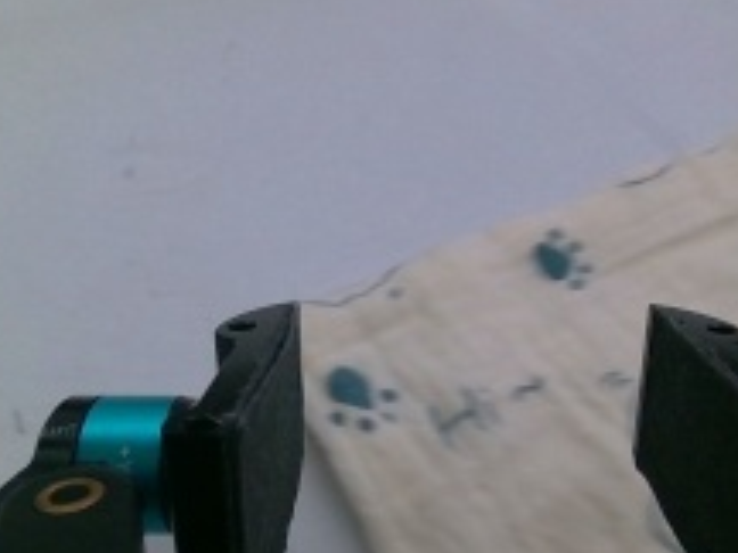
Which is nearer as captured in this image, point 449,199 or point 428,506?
point 428,506

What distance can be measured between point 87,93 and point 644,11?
0.205 meters

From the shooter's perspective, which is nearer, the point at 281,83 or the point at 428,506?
the point at 428,506

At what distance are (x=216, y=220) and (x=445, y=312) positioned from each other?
5.9 centimetres

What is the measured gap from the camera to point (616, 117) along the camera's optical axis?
0.236m

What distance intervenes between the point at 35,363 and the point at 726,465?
126 mm

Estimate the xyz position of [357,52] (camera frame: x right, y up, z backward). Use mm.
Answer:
(-4, 70, -240)

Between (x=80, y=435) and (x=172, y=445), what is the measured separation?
0.013 meters

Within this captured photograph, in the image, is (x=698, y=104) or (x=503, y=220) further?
(x=698, y=104)

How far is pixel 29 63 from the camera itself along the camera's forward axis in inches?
8.40

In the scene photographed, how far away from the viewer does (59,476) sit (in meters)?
0.070

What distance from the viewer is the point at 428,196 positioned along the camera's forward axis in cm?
19.7

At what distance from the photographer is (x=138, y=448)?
7.6 centimetres

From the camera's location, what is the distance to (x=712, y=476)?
81mm

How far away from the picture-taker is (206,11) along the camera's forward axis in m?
0.244

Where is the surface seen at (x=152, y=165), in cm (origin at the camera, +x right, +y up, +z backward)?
(-5.4, 2.8, -19.1)

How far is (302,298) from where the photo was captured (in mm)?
168
